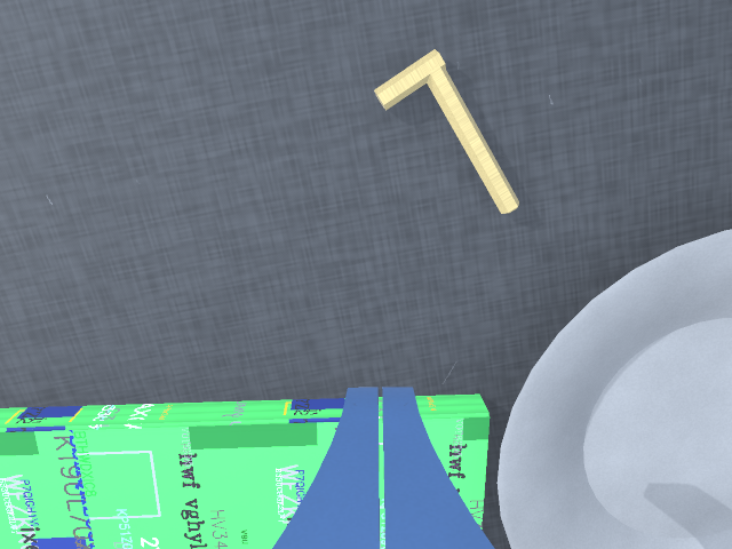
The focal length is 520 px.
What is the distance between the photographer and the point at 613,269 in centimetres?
17.2

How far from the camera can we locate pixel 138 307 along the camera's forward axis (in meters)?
0.17

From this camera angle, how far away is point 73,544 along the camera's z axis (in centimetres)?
17.7

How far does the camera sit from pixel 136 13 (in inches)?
5.66

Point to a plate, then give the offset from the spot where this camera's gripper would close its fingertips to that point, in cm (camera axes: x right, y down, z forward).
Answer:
[630,415], offset (9.0, 2.3, 7.0)

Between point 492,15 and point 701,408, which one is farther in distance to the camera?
point 701,408

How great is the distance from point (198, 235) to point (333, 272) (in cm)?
4.4

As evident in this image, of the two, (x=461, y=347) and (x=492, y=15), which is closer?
(x=492, y=15)

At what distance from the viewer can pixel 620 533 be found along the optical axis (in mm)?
197

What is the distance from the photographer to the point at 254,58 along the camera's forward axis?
148 millimetres

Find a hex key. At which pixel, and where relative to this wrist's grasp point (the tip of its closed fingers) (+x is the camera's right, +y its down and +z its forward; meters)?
(455, 117), offset (0.023, -0.072, 0.036)

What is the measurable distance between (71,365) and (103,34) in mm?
104

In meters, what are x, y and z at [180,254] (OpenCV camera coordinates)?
(-0.058, -0.006, 0.164)

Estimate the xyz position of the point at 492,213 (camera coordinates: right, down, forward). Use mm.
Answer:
(40, -19, 165)

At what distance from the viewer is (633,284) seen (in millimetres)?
155

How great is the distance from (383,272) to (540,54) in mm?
80

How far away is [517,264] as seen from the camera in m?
0.17

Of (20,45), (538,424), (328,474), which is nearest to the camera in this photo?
(328,474)

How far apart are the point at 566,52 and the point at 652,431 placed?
13.3 centimetres
